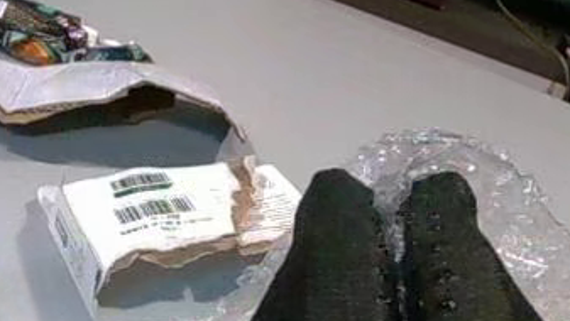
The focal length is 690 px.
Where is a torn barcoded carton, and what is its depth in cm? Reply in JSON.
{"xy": [154, 230], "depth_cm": 25.7}
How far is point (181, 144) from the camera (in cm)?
38.6
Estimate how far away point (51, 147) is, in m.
0.352
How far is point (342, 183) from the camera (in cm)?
9.1
